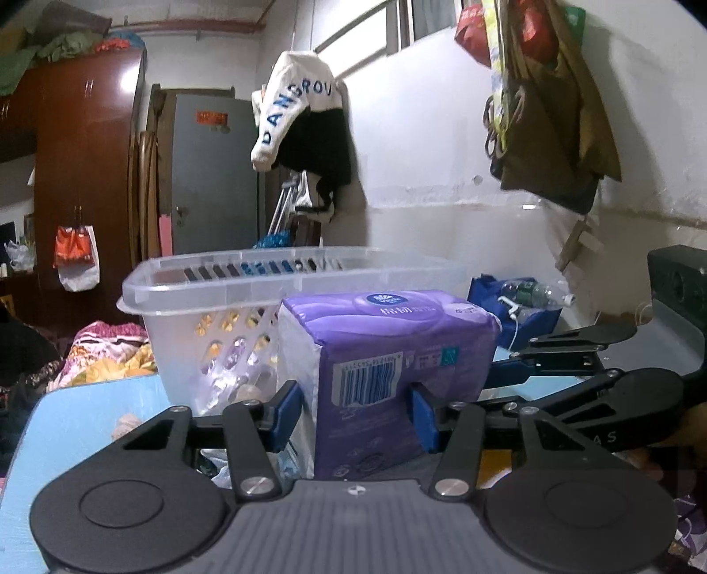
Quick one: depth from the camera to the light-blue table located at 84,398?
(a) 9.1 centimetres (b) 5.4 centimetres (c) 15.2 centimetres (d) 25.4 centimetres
d
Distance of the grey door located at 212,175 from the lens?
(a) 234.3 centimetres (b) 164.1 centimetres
a
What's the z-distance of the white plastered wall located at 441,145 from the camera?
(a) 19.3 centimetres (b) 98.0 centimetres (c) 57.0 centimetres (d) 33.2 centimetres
b
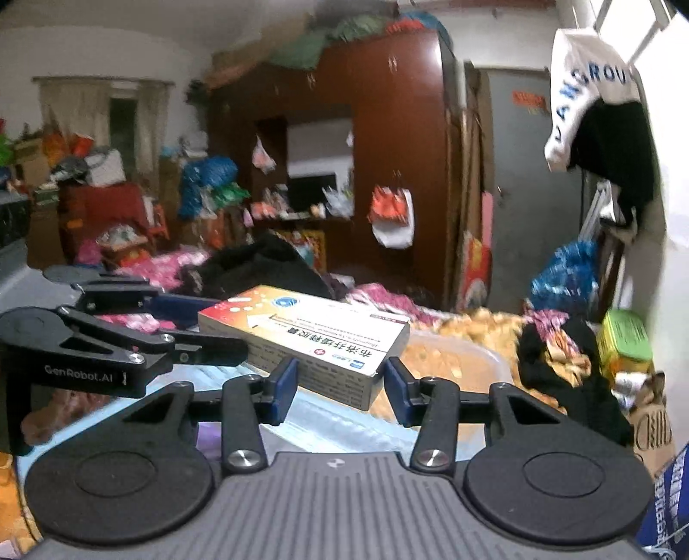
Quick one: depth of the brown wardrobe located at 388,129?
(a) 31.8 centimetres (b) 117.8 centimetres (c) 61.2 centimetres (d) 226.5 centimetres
d
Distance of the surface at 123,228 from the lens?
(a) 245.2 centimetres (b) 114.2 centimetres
a
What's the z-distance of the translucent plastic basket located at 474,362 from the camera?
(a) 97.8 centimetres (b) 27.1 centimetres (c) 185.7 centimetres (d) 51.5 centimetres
b
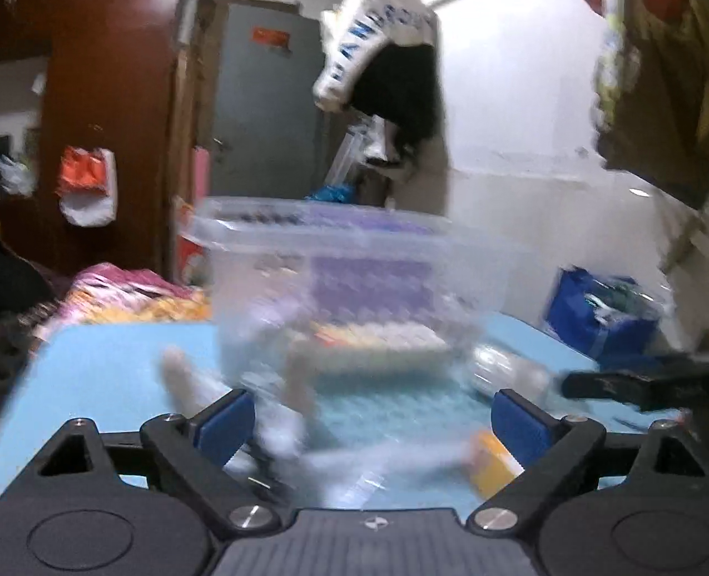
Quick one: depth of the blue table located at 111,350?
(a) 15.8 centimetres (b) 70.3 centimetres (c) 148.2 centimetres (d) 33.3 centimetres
d
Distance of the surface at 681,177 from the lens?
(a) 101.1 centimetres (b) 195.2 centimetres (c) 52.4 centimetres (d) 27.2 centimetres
c
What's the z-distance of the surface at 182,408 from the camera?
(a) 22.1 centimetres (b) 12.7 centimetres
a
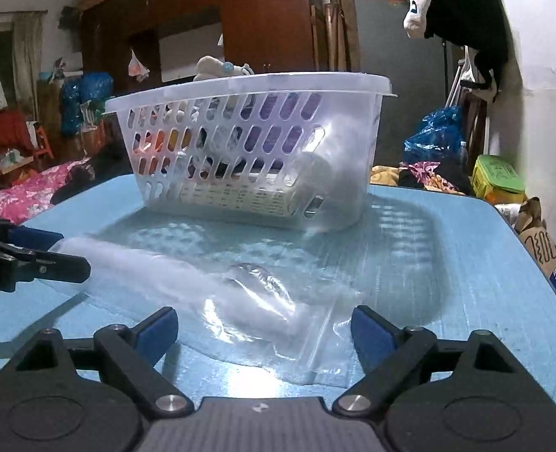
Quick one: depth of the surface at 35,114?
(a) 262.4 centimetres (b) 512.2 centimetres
a
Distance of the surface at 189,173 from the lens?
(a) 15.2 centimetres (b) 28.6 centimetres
b
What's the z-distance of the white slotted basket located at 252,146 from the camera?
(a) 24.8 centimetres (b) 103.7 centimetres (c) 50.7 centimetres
a
